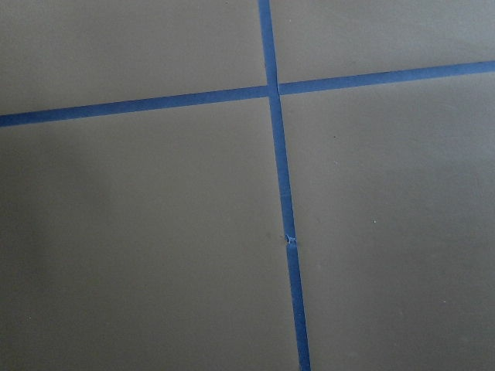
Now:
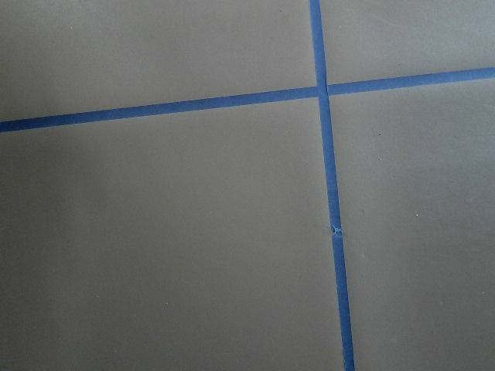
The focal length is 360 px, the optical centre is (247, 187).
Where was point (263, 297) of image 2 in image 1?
[213, 314]
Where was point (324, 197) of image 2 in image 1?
[277, 204]
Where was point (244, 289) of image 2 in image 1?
[193, 305]
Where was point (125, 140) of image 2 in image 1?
[57, 145]
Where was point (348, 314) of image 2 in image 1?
[304, 329]
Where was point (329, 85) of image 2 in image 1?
[279, 84]
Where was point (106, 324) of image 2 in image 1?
[41, 347]
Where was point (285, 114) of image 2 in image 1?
[234, 115]
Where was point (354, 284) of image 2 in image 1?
[310, 297]
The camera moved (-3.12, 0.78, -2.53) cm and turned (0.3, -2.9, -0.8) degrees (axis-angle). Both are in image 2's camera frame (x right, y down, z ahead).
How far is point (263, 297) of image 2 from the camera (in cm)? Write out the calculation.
Same point in image 1: (213, 314)
Lens distortion: small
With the camera's turn undone = (213, 314) rotated by (-0.3, 2.9, 0.8) degrees = (229, 315)
Shift in x = 229 - 263 = -34 px
Pixels from centre = 229 - 247 = -18 px
Depth = (focal length * move right - pixels from centre * move ahead) / shift = (360 * (-3.12) - (-18) * (-2.53)) / (-34) = (-1123.2 - 45.54) / (-34) = -1168.74 / (-34) = 34.4 cm
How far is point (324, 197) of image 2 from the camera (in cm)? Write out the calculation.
Same point in image 1: (277, 204)
Lens distortion: small
With the camera's turn undone = (277, 204) rotated by (-0.3, 2.9, 0.8) degrees = (295, 207)
Shift in x = 295 - 324 = -29 px
Pixels from centre = 295 - 247 = 48 px
Depth = (focal length * move right - pixels from centre * move ahead) / shift = (360 * (-3.12) - 48 * (-2.53)) / (-29) = (-1123.2 - (-121.44)) / (-29) = -1001.76 / (-29) = 34.5 cm
